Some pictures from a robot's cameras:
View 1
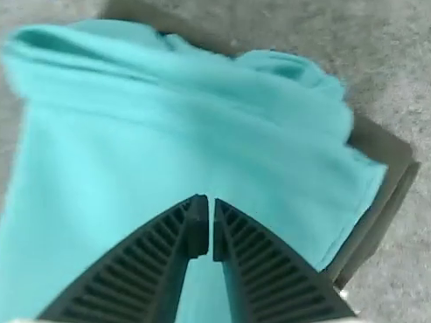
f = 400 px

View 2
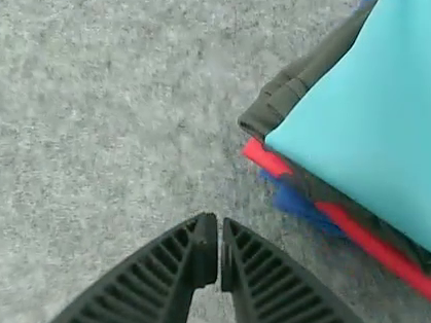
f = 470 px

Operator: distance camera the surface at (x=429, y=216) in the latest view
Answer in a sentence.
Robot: The estimated depth of the surface at (x=429, y=216) in the latest view from the camera is 0.170 meters.
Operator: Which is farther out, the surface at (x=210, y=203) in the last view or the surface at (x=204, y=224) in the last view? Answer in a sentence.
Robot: Depth comparison of the surface at (x=210, y=203) in the last view and the surface at (x=204, y=224) in the last view: the farther is the surface at (x=210, y=203) in the last view.
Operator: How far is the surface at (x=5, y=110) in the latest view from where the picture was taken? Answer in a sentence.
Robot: The camera depth at the surface at (x=5, y=110) in the latest view is 0.267 meters.
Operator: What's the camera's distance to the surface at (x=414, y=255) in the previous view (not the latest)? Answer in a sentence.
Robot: The surface at (x=414, y=255) in the previous view (not the latest) appears at a camera distance of 0.243 meters.
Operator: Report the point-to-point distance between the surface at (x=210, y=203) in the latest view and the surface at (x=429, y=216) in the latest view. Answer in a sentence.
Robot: The distance separating the surface at (x=210, y=203) in the latest view and the surface at (x=429, y=216) in the latest view is roughly 0.113 meters.
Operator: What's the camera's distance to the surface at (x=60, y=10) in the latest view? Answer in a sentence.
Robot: Looking through the camera, the surface at (x=60, y=10) in the latest view is about 0.283 meters away.
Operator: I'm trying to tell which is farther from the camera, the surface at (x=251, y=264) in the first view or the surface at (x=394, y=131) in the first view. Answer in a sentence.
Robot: Depth comparison of the surface at (x=251, y=264) in the first view and the surface at (x=394, y=131) in the first view: the farther is the surface at (x=394, y=131) in the first view.
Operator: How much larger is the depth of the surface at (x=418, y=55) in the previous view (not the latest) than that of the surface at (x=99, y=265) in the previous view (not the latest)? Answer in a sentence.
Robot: Taking the surface at (x=99, y=265) in the previous view (not the latest) as the reference, the surface at (x=418, y=55) in the previous view (not the latest) is farther away by 0.129 meters.
